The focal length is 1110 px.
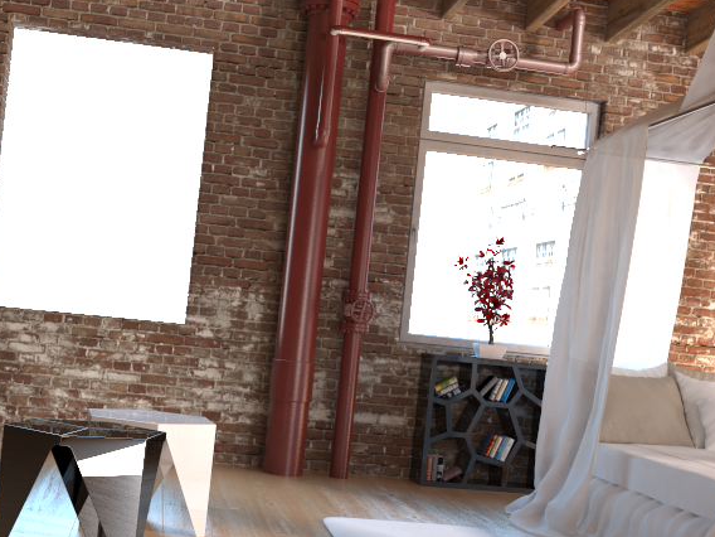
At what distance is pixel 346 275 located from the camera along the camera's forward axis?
735 centimetres

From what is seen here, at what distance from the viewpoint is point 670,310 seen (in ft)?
21.0

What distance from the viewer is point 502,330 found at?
762 cm

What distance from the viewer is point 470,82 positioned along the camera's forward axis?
24.8 feet

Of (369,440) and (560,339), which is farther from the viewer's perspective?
(369,440)

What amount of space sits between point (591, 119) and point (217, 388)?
3.17 metres

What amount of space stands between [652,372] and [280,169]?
2700mm

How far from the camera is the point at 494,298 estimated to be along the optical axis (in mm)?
7425

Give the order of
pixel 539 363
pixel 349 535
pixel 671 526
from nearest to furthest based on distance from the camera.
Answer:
pixel 671 526, pixel 349 535, pixel 539 363

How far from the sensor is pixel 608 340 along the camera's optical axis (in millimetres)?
5689

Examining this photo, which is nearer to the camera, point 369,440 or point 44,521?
point 44,521

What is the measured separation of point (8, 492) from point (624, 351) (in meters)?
3.64

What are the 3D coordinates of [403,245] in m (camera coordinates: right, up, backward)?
(0.31, 0.15, -7.43)

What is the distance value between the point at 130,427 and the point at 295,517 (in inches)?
56.4

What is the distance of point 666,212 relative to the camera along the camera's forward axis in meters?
6.39

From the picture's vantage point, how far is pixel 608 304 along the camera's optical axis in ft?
19.2

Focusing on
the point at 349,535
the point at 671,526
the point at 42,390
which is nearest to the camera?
the point at 671,526

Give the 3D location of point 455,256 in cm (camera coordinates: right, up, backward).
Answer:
(67, 8, -758)

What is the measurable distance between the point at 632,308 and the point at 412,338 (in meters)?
1.68

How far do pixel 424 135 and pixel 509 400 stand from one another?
187cm

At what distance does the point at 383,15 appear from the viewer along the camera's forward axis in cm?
720

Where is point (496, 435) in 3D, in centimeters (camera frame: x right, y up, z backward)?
(91, -108, -719)

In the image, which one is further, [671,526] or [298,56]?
[298,56]
